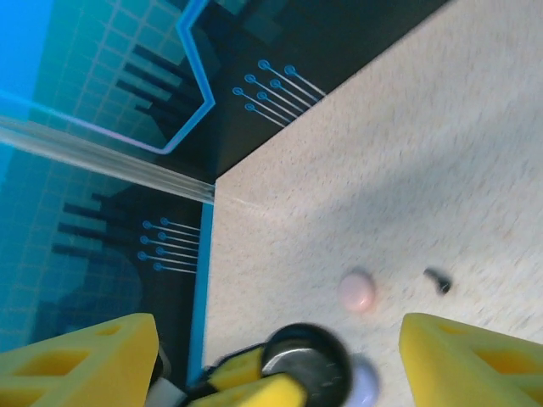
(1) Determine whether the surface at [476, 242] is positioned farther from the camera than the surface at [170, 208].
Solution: no
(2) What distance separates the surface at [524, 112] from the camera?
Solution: 32.4 centimeters
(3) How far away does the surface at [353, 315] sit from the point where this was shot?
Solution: 41.7 centimeters
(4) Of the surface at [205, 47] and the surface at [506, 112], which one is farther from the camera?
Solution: the surface at [205, 47]
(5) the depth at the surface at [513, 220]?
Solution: 30.7 centimeters
